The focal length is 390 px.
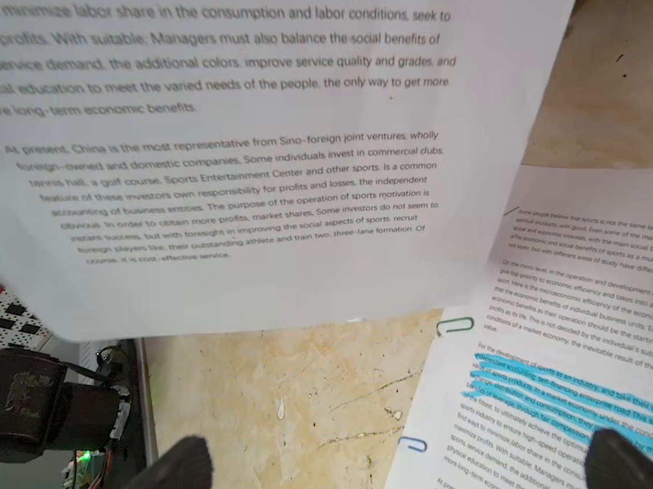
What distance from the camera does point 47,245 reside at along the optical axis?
0.16 meters

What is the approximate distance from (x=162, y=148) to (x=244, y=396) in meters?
0.30

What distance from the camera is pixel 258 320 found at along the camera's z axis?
194 millimetres

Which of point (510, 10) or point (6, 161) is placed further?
point (6, 161)

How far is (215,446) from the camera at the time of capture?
0.39 metres

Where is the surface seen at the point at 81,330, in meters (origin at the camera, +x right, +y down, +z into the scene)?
(-0.101, 0.034, 0.188)

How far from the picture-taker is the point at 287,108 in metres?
0.13

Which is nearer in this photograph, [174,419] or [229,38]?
[229,38]

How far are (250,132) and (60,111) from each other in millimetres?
52

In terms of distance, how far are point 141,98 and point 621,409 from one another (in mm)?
256

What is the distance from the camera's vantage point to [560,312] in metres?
0.23

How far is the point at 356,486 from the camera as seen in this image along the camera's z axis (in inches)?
10.89

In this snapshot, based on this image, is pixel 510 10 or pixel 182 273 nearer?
pixel 510 10

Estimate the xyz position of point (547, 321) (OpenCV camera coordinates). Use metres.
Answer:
(0.142, 0.046, 0.232)

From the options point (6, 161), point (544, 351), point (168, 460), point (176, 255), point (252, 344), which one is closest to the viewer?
point (168, 460)

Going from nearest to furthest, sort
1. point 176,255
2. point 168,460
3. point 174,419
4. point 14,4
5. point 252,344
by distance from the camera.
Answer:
point 168,460 < point 14,4 < point 176,255 < point 252,344 < point 174,419

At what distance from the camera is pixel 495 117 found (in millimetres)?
137

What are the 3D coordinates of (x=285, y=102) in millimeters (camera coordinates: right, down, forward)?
(-12, -43, 131)

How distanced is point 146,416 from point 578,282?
454mm

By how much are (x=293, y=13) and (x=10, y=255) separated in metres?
0.13

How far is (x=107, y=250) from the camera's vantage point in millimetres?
163

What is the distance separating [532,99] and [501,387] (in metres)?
0.17

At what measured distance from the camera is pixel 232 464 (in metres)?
0.36
